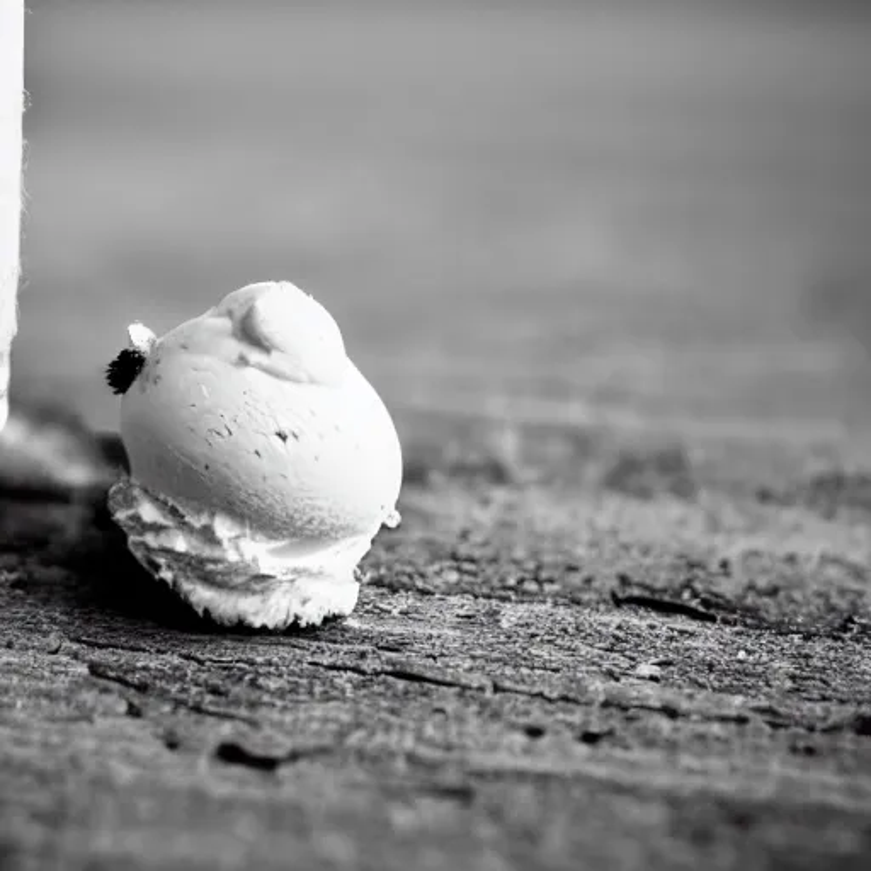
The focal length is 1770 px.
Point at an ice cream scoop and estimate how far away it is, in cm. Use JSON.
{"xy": [254, 460], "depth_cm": 32.6}
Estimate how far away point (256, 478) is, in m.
0.326
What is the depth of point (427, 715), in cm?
30.0
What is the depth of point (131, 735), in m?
0.288
